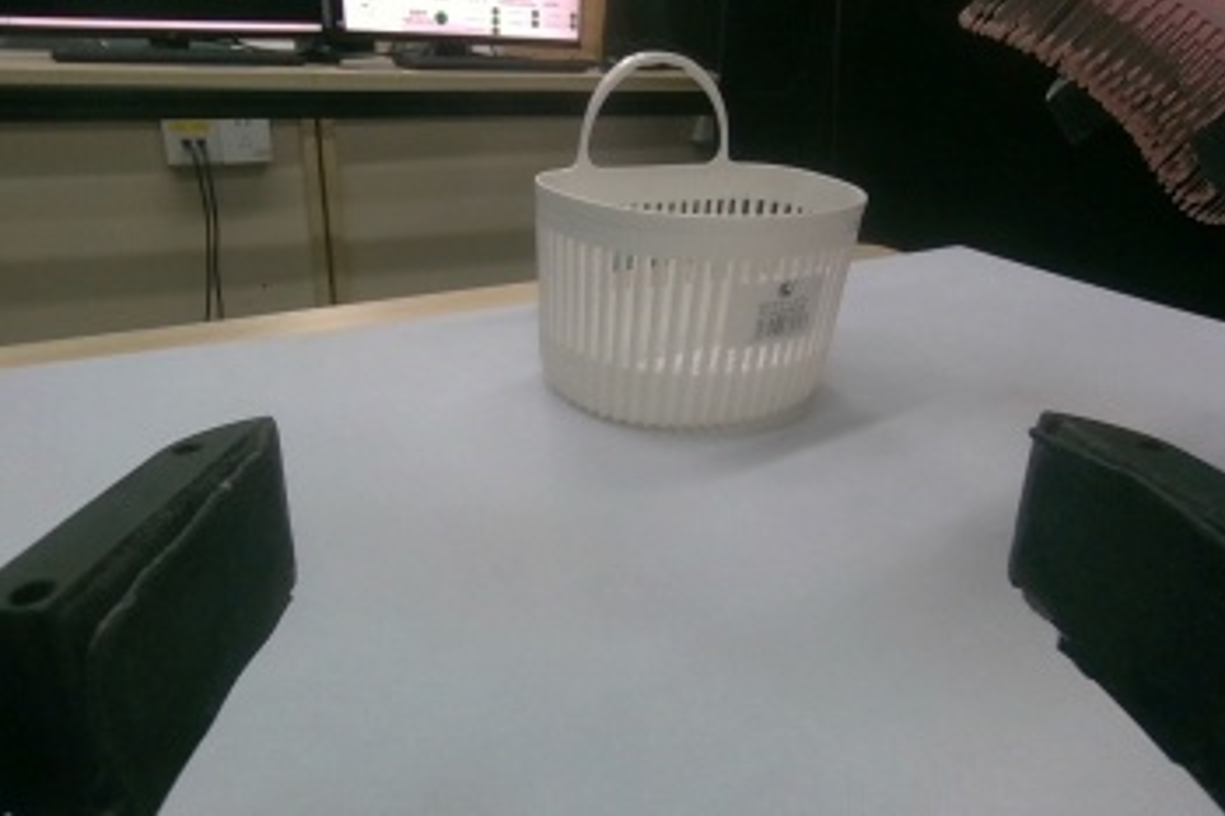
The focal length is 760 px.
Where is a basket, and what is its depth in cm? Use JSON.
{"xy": [694, 253], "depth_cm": 31.1}
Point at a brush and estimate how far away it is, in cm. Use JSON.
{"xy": [1170, 50], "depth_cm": 22.2}
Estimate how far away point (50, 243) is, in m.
1.270
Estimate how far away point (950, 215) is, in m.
1.052
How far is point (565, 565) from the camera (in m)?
0.265
